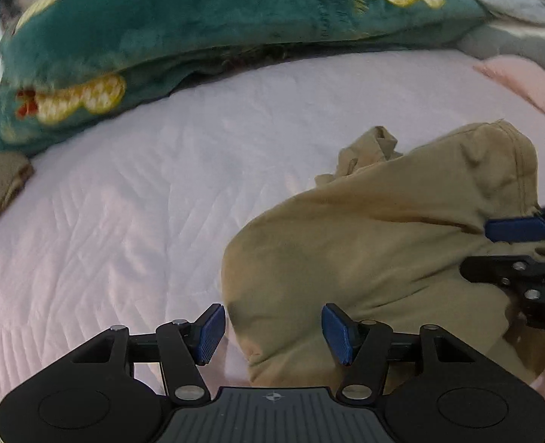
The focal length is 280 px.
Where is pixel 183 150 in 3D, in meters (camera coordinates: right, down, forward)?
(-0.113, -0.091, 0.343)

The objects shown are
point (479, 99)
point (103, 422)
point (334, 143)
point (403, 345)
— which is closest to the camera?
point (103, 422)

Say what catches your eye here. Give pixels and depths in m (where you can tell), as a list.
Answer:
- pale pink quilted bed (126, 207): 0.280 m
- tan garment (384, 238): 0.142 m
- teal plush blanket (202, 30): 0.425 m
- grey cloth (512, 3)

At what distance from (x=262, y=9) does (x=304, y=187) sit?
43.8 cm

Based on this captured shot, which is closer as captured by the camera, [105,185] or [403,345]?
[403,345]

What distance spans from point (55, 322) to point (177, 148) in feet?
0.84

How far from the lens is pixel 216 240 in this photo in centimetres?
22.9

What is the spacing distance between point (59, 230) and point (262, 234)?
0.29m

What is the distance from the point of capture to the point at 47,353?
0.16 meters

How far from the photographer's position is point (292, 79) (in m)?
0.48

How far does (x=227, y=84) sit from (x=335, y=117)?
261 millimetres

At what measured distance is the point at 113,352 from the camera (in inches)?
2.70

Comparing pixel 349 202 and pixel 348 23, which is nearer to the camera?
pixel 349 202

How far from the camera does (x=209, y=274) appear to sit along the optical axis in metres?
0.20

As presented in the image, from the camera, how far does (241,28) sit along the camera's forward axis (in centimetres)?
45.5

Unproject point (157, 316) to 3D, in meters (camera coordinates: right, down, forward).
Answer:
(-0.083, 0.067, 0.184)

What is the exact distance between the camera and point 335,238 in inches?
5.65

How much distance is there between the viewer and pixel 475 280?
13.8 centimetres
